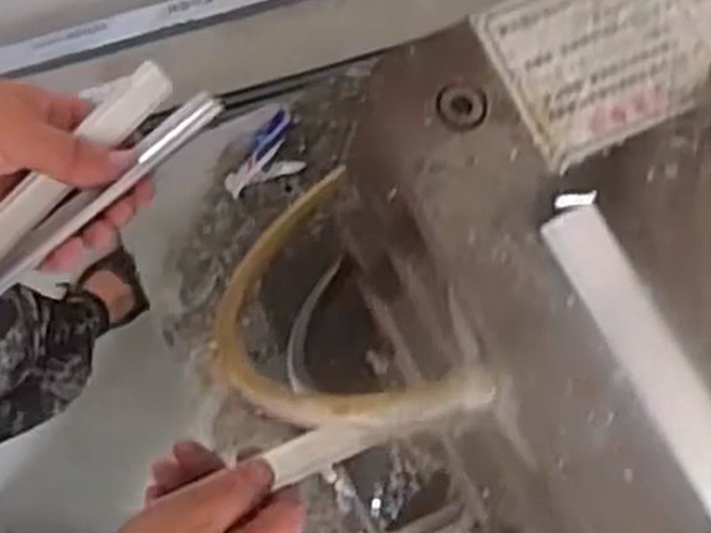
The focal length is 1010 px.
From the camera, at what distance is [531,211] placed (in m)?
0.335

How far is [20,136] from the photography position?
440 mm

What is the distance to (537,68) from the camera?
1.139ft

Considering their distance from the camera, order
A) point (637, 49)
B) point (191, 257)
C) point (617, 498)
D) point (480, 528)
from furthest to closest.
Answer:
point (191, 257) → point (480, 528) → point (637, 49) → point (617, 498)

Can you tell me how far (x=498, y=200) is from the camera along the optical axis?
33.7 cm

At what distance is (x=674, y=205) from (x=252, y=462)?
259 mm

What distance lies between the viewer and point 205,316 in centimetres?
59.0

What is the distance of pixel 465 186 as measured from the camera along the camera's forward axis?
1.110 ft

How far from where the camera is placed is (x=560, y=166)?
1.116ft

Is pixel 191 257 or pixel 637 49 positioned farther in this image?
pixel 191 257

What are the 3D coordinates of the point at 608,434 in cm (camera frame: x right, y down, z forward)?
(7.8, 5.2, 32.2)

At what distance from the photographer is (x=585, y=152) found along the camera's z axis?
342mm

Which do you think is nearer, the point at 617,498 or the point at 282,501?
the point at 617,498

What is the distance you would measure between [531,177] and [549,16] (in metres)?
0.058

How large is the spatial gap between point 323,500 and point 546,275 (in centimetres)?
28.5

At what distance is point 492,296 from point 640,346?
0.048 m

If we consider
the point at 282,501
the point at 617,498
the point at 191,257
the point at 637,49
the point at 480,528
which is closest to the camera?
the point at 617,498

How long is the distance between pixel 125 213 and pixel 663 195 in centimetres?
24.4

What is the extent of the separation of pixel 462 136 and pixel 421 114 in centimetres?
1.5

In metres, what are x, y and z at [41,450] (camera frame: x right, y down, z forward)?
(-0.425, 0.249, 1.330)

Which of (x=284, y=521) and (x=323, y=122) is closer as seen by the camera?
(x=284, y=521)

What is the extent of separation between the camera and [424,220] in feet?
1.092

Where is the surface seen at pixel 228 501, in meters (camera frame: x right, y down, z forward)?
(-0.060, 0.112, 0.474)
